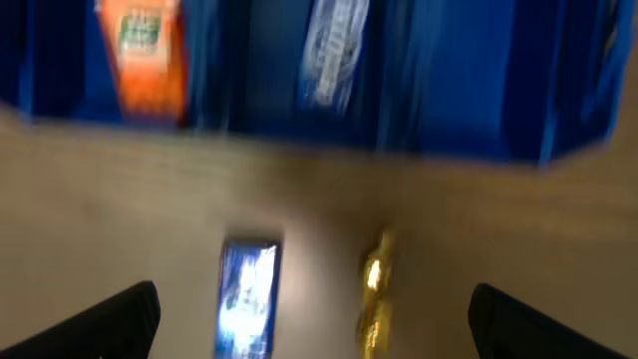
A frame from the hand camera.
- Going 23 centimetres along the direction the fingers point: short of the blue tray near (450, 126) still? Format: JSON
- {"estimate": false}
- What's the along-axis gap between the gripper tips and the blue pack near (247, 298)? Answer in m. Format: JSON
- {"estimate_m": 0.073}
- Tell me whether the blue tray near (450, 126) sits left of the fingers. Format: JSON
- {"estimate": false}
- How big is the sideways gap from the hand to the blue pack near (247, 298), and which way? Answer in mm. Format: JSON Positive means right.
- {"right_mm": -46}
